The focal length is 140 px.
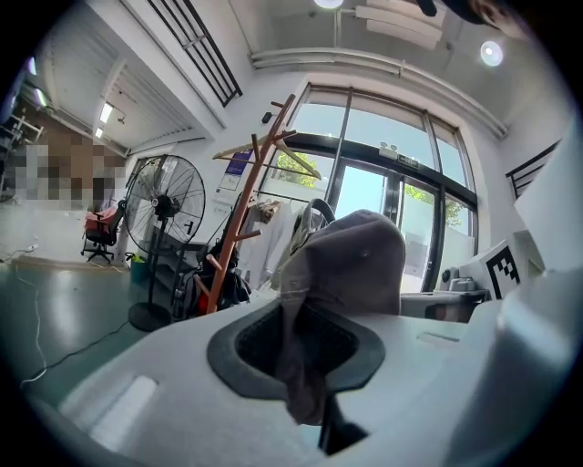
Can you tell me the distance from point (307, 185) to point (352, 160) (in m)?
0.729

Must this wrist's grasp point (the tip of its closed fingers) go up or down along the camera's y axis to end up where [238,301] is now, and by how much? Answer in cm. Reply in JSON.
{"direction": "down", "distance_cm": 16.6}

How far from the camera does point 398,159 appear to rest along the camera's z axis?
146.4 centimetres

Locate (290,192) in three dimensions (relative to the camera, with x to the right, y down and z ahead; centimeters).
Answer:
(-0.6, -52.5, 175.5)

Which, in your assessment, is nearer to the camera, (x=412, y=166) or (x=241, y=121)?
(x=412, y=166)

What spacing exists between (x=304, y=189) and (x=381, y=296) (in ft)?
5.751

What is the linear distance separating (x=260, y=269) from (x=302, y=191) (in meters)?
1.139

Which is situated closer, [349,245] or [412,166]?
[349,245]

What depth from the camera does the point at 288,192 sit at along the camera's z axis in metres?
1.759

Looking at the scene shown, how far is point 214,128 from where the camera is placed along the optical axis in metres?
1.698

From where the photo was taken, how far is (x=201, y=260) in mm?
1266

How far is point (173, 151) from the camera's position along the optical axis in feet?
6.731

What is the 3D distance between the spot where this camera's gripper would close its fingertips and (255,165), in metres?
0.437

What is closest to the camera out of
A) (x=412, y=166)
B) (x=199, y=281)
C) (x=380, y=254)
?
(x=380, y=254)

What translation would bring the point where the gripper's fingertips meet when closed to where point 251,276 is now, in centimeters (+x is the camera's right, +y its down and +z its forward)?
(-31.8, 29.9, 94.4)

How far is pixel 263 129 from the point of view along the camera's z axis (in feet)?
5.419

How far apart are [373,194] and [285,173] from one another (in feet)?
3.927

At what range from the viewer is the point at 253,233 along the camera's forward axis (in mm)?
401

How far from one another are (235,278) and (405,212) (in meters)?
1.995

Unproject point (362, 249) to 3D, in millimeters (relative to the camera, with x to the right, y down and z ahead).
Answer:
(53, 12, 95)

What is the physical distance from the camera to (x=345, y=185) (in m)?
1.633

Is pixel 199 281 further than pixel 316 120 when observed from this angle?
No

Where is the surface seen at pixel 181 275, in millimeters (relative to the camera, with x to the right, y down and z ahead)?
(-1132, 438, 1181)

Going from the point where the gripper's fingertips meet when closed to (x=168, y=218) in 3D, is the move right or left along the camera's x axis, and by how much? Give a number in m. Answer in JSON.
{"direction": "left", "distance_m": 0.965}

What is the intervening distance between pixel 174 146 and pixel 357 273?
3.686 metres

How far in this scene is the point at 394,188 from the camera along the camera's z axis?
150.2cm

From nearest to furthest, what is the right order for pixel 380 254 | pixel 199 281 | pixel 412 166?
pixel 380 254, pixel 199 281, pixel 412 166
